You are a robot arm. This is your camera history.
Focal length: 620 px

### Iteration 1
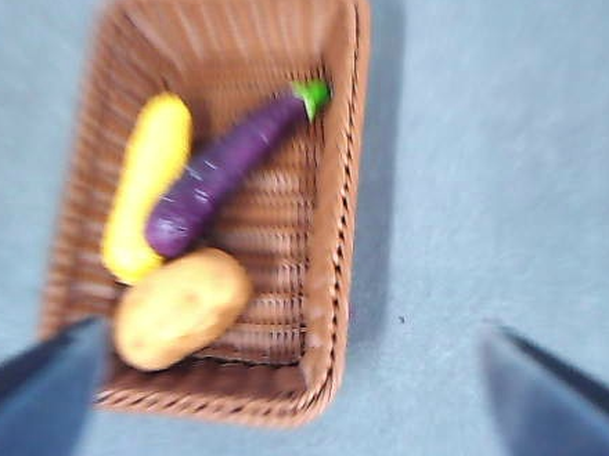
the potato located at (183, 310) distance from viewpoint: 36.7 cm
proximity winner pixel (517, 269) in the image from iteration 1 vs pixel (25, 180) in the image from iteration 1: Pixel (517, 269) in the image from iteration 1

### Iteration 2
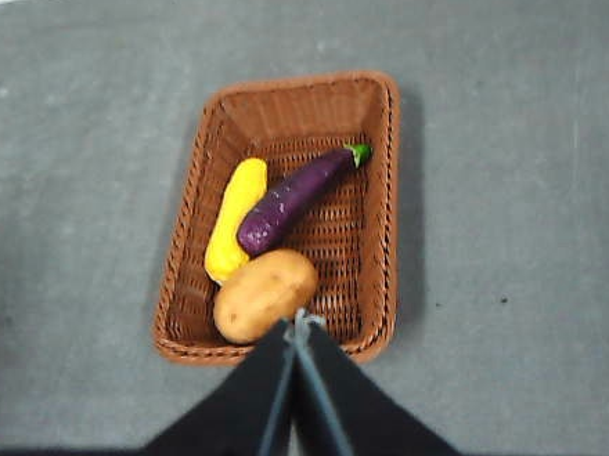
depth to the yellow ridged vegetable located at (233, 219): 53.2 cm
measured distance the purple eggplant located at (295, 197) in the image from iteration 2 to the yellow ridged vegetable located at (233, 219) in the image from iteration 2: 5.7 cm
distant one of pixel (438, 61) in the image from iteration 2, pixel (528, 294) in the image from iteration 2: Pixel (438, 61) in the image from iteration 2
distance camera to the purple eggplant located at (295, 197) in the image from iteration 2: 52.2 cm
